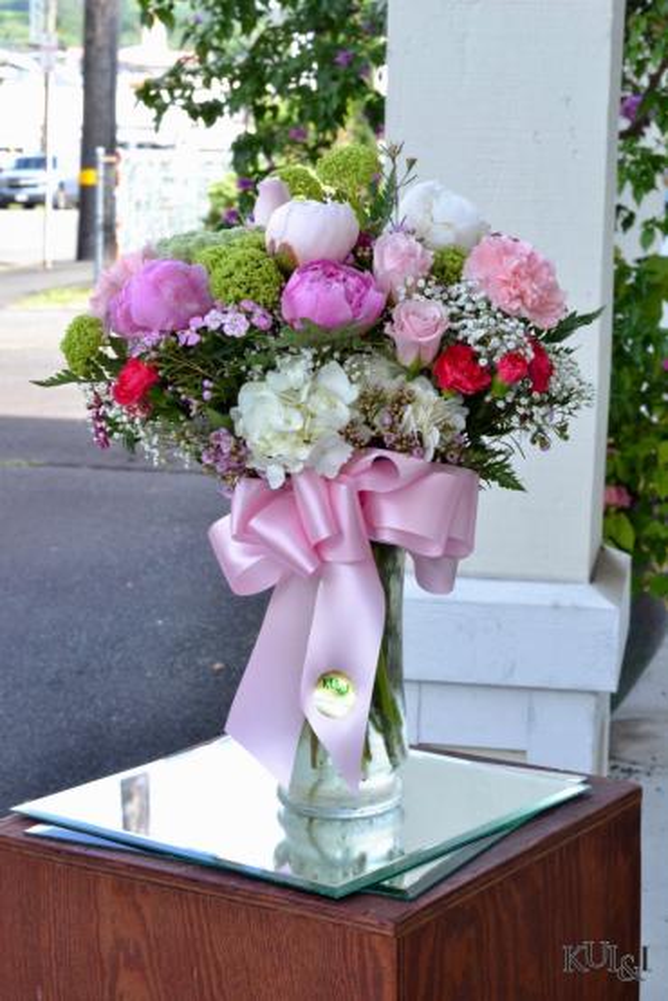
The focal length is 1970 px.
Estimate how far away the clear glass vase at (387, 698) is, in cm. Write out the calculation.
Endpoints: (403, 552), (307, 816)
True span ≈ 29.8 cm
Apparent span = sqrt((403 - 307)^2 + (816 - 552)^2) = 281 px
Distance = focal length * true span / apparent span = 1970 * 29.8 / 281 = 208.9 cm
